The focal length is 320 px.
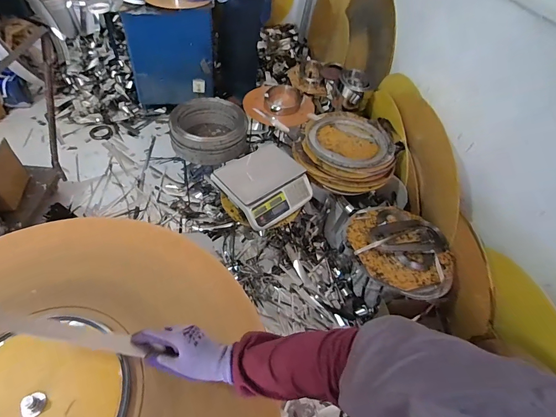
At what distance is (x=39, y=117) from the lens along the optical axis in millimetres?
2197

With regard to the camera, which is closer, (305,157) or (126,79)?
(305,157)

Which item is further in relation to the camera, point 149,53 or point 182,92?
point 182,92

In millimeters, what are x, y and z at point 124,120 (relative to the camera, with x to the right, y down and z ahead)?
(-1141, -653, 2245)

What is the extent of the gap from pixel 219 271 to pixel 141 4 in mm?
1867

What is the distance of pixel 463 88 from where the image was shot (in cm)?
140.4

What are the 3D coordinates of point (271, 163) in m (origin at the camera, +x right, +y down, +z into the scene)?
(-0.034, -0.193, 1.371)

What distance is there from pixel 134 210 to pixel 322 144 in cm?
109.6

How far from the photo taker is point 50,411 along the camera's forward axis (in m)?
0.502

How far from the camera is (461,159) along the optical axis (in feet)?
4.696

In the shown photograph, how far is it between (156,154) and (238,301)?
5.479 feet

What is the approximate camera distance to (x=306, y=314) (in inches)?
59.32

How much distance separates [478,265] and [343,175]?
598 mm

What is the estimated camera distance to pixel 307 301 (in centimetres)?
155.6

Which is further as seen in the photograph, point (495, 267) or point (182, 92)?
point (182, 92)

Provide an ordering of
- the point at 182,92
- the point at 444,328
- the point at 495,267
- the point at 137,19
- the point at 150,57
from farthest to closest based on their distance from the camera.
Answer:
the point at 182,92, the point at 150,57, the point at 137,19, the point at 444,328, the point at 495,267

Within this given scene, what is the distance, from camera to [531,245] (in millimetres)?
1219

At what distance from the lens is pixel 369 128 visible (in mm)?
1650

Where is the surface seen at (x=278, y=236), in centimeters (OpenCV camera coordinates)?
(-0.7, 15.6, 174.7)

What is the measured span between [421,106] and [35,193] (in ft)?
6.219

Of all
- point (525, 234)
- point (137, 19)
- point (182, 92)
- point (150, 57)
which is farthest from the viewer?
point (182, 92)

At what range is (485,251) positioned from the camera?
1.160 m

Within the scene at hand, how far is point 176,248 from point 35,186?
1.300 metres
